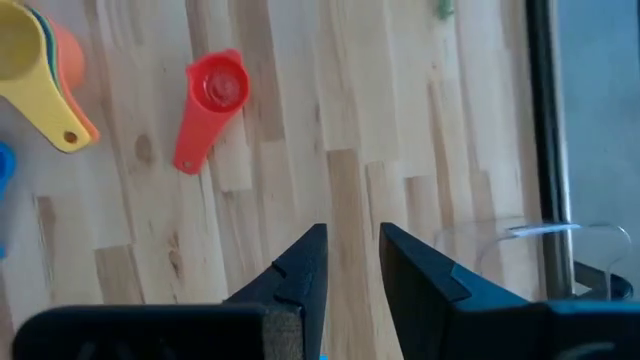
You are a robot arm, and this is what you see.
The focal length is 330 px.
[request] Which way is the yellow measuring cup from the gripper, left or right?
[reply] left
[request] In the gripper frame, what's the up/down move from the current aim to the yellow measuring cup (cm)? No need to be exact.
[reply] up: 3
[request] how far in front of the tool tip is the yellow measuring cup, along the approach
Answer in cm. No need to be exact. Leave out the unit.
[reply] 19
